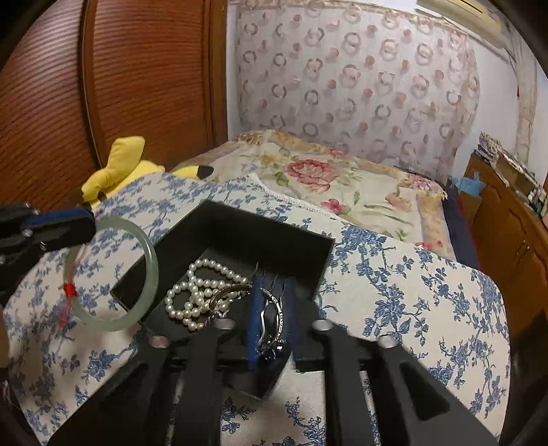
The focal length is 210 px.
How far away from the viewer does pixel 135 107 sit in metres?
0.637

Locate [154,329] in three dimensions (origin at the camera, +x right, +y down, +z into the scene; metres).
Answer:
(-0.103, 0.085, 0.149)

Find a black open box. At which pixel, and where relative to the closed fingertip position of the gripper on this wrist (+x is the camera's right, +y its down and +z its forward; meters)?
(239,233), offset (-0.032, -0.035, 0.069)

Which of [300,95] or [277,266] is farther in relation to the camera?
[300,95]

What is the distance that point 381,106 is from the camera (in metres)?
1.402

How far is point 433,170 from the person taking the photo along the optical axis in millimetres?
1483

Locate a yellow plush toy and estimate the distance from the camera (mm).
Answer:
[120,164], 460 mm

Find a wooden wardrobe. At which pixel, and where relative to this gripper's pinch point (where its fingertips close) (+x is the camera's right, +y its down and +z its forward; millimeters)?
(136,79), offset (-567, -670, 436)

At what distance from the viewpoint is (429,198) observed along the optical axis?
2.831 ft

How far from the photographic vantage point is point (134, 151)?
0.489m

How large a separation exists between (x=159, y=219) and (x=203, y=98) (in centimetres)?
106.7

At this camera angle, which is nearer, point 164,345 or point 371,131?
point 164,345

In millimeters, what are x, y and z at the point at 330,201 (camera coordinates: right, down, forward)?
(227, -117, 803)

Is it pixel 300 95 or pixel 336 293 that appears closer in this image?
pixel 336 293

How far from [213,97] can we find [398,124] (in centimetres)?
150.5

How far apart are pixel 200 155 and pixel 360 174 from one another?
2.771 feet

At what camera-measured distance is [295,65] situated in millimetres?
1457

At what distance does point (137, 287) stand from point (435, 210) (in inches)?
44.31

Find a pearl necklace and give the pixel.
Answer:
[197, 296]

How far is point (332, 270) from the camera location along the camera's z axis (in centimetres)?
21.0

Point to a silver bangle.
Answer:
[272,320]

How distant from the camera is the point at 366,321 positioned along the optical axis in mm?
166
